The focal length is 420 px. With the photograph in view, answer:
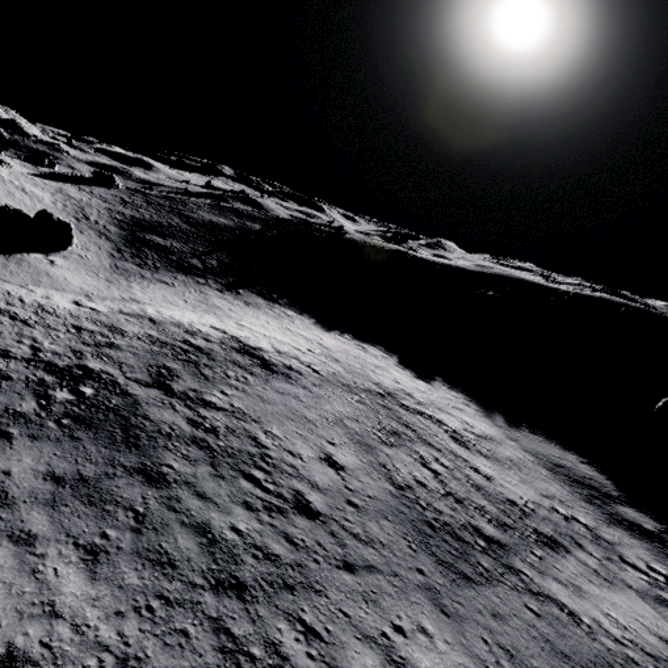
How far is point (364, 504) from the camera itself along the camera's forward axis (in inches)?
622

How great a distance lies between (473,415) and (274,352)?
13412mm

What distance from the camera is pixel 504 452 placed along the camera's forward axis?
78.0ft

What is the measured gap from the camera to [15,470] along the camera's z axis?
41.7 ft

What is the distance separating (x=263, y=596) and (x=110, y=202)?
162ft

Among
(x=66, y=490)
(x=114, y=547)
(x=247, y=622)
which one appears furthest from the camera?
(x=66, y=490)

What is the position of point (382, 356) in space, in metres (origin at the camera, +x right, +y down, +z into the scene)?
(3.89, 1.70, 33.53)

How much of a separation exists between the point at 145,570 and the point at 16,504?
13.3 ft

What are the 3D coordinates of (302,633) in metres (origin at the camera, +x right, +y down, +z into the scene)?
(-0.77, 7.36, 10.88)

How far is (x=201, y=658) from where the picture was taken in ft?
31.9

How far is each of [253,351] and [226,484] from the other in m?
12.0

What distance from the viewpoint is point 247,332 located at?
94.7 ft

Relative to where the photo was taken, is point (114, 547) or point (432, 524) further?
point (432, 524)

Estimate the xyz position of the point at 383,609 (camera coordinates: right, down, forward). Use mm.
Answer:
(1398, 7618, 12157)

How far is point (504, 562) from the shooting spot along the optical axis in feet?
50.6

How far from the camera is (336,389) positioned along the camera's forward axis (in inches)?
946

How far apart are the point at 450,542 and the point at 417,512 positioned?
1.51m

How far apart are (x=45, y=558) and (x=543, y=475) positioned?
2194 centimetres

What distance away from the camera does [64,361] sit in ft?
61.3

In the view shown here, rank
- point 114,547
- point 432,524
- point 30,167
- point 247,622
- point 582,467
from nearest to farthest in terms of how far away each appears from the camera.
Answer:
1. point 247,622
2. point 114,547
3. point 432,524
4. point 582,467
5. point 30,167

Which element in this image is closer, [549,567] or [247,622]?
[247,622]

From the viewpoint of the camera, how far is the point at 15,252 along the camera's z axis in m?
29.3

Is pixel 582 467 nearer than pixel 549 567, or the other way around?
pixel 549 567
